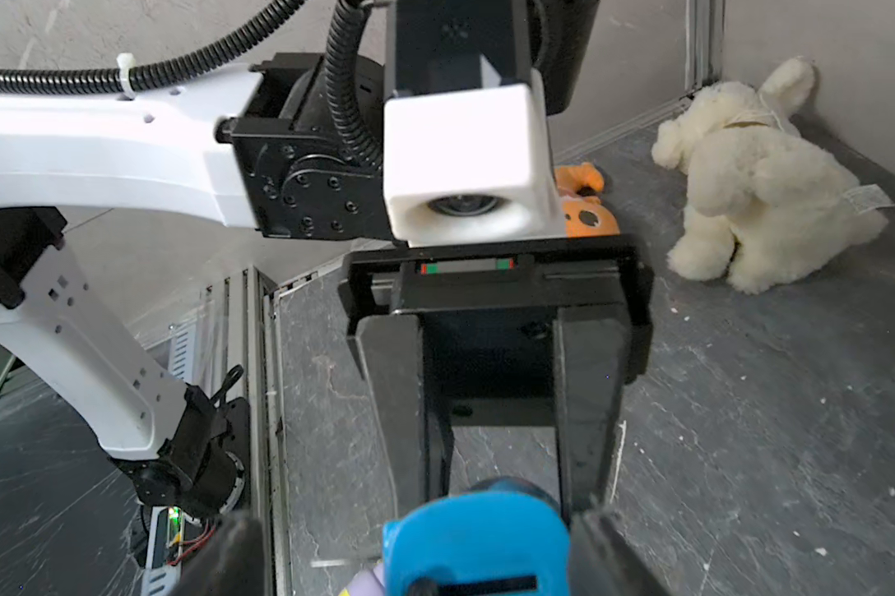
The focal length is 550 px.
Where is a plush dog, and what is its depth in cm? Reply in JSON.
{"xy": [778, 205], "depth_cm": 49.4}
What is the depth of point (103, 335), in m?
0.408
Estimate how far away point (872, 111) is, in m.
0.581
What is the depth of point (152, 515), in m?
0.585
